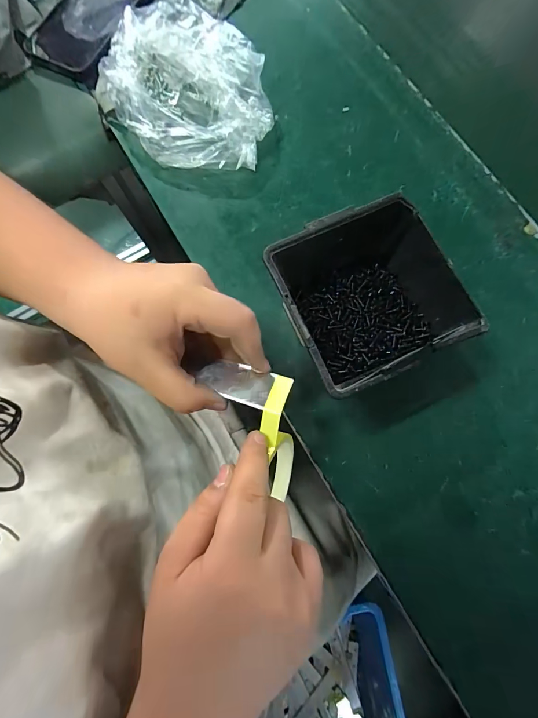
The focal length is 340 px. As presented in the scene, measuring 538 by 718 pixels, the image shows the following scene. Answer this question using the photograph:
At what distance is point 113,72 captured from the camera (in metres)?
0.331

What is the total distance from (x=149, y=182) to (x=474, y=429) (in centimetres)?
36.4

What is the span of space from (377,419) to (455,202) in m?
0.217

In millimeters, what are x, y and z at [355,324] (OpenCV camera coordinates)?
(71, -28, 280)

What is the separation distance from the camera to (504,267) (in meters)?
0.297

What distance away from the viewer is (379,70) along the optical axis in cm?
35.2

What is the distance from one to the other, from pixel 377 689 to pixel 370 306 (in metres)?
0.993

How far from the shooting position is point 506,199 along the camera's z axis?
0.314 m

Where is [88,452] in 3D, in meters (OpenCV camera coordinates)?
(-0.118, 0.062, 0.230)

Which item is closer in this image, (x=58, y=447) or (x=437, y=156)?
(x=58, y=447)

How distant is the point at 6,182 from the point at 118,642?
0.317 meters

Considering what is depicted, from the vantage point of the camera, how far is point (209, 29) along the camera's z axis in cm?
33.1

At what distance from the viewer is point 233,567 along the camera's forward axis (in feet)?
0.519

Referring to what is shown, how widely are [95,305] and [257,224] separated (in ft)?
0.553

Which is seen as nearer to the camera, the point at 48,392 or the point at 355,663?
the point at 48,392

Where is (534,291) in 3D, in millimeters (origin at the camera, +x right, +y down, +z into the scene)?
(230, -58, 291)

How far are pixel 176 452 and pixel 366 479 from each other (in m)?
0.158

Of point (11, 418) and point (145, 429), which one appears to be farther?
point (145, 429)

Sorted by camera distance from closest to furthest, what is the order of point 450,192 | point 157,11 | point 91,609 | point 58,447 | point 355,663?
1. point 91,609
2. point 58,447
3. point 450,192
4. point 157,11
5. point 355,663

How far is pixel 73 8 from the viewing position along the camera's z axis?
0.451 m

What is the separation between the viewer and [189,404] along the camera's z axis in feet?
0.688

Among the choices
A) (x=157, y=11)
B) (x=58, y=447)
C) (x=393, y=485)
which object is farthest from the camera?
(x=157, y=11)

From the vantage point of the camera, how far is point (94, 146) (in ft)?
1.120
